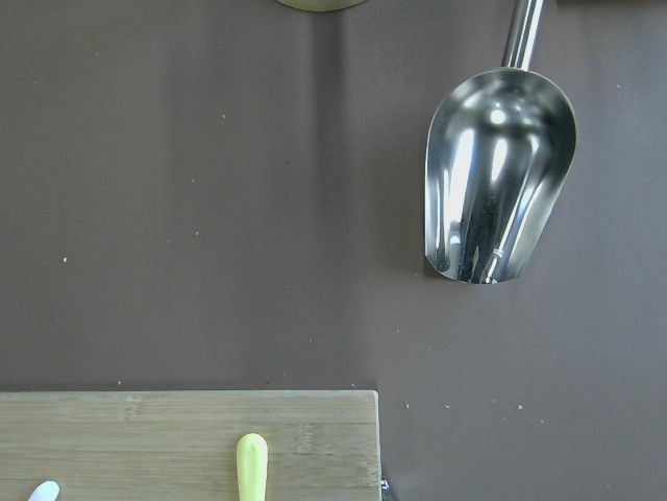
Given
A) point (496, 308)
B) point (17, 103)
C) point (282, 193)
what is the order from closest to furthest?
point (496, 308)
point (282, 193)
point (17, 103)

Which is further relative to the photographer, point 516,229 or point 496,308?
point 496,308

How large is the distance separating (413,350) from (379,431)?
6.5 cm

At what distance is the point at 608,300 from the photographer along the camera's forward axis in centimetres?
34.7

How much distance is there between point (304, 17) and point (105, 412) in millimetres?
346

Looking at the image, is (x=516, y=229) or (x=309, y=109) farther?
(x=309, y=109)

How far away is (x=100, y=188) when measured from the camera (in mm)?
396

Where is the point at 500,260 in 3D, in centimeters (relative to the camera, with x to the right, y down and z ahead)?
(11.6, 0.8, 33.8)

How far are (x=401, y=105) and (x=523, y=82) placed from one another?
0.090m

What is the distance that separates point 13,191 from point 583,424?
0.485 m

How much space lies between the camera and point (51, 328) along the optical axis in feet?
1.290

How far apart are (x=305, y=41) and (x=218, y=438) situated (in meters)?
0.314

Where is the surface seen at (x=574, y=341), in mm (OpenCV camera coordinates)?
(173, 67, 348)

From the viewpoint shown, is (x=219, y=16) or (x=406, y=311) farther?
(x=219, y=16)

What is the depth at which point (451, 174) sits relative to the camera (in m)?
0.337

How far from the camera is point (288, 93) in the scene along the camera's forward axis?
38.4 centimetres

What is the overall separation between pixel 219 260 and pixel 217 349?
69mm

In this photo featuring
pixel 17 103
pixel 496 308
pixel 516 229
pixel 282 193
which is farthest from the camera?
pixel 17 103

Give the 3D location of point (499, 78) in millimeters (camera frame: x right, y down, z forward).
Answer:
(112, -115, 326)

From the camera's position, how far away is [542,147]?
0.327 m

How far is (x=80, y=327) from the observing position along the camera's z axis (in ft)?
1.281

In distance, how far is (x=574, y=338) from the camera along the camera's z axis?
0.348 m

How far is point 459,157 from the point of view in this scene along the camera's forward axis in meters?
0.337
